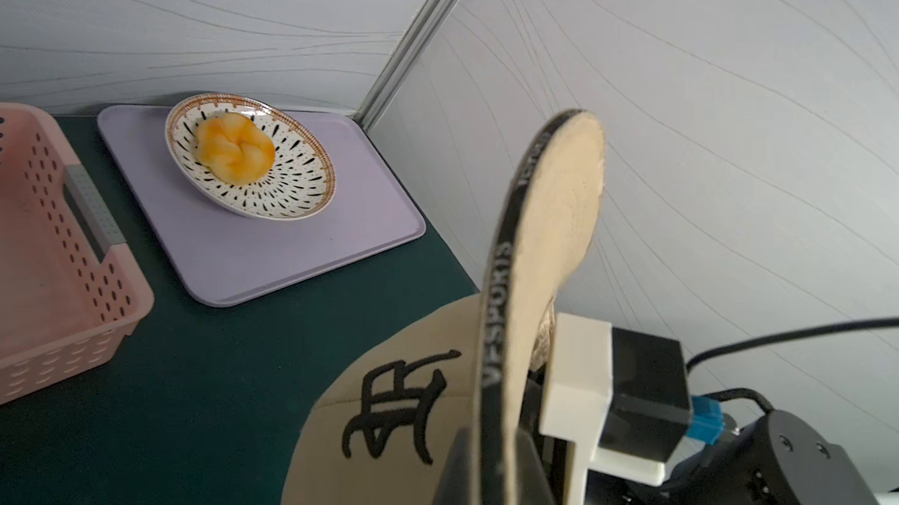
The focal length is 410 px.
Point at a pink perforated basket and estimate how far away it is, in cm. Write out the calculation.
Location: (7, 246)
Edge pixels: (33, 107), (33, 392)
Size in pixels = 392 - 107 = 285 px
Physical size ~ 21.7 cm
Depth = focal length * physical size / size in pixels = 410 * 21.7 / 285 = 31.2 cm
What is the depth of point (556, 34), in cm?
66.3
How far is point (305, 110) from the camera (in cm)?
72.5
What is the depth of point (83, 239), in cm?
34.0
